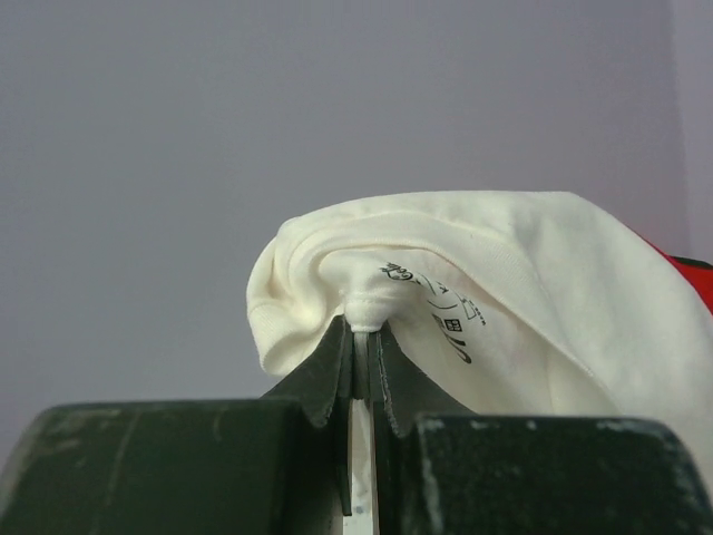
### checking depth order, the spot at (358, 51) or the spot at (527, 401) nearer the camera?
The spot at (527, 401).

